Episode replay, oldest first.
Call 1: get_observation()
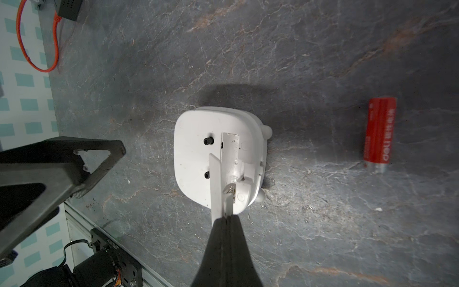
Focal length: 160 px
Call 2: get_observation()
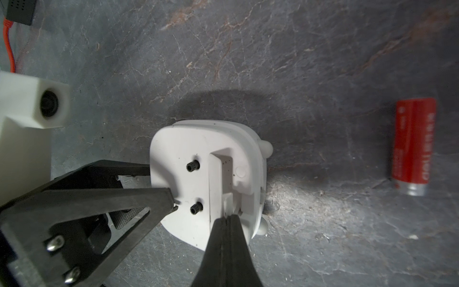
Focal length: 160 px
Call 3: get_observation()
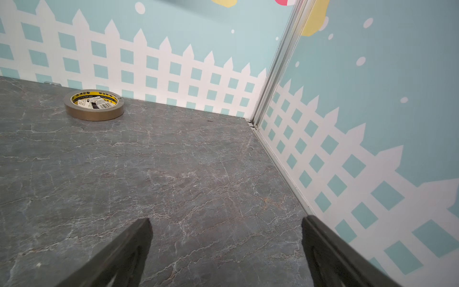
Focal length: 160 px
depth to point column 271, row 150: 19.9 inches
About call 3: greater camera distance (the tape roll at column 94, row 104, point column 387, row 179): the tape roll at column 94, row 104
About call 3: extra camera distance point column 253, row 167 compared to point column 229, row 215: 4.4 inches
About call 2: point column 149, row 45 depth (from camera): 6.4 inches
